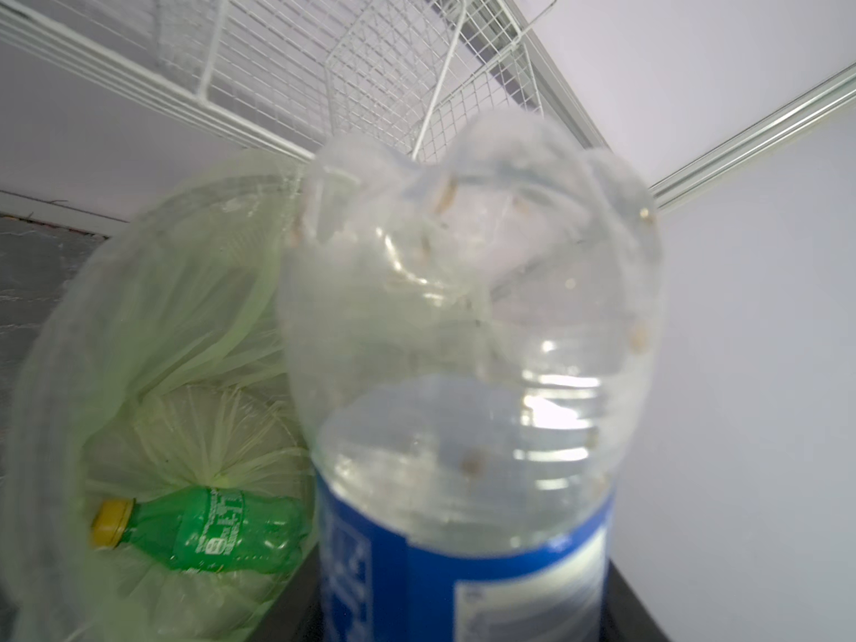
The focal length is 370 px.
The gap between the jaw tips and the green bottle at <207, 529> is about 29 centimetres.
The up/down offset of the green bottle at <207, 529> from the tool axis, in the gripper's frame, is 18 centimetres down.
